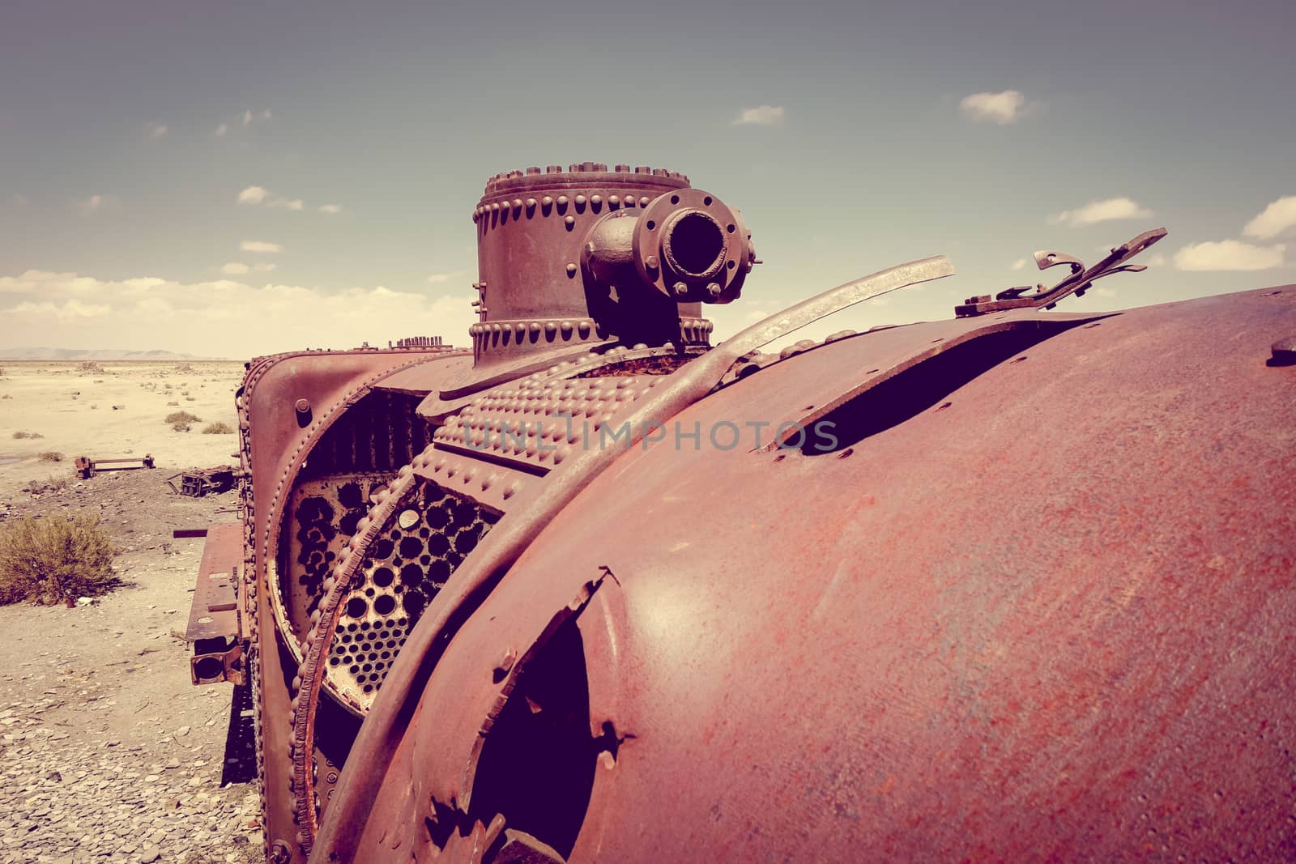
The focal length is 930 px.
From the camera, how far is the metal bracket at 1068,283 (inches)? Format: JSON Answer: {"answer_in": 83.4}
